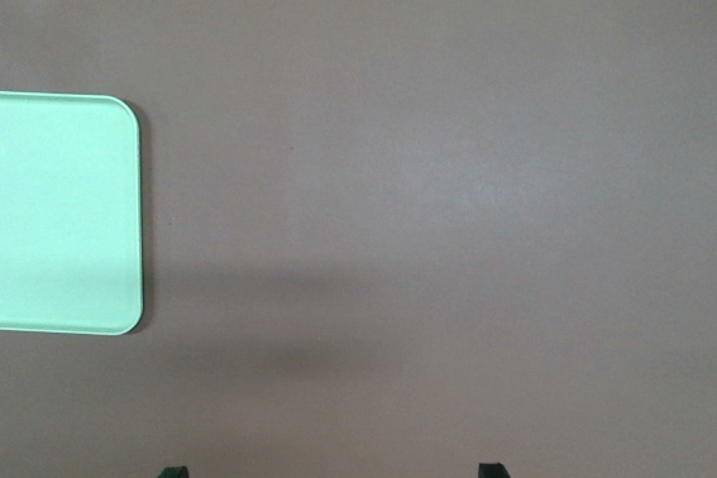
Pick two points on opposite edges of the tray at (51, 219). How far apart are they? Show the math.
True size ≈ 26.6 cm
Opposite edges: (51, 94), (51, 330)
Size in pixels = 330 - 94 = 236 px
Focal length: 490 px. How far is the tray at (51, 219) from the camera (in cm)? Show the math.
Distance from the camera = focal length · true size / size in pixels = 490 · 26.6 / 236 = 55.2 cm
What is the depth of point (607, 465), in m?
0.58
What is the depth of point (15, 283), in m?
0.56
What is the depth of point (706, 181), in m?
0.53
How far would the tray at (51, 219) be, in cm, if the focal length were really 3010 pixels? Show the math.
Distance from the camera = focal length · true size / size in pixels = 3010 · 26.6 / 236 = 339.3 cm
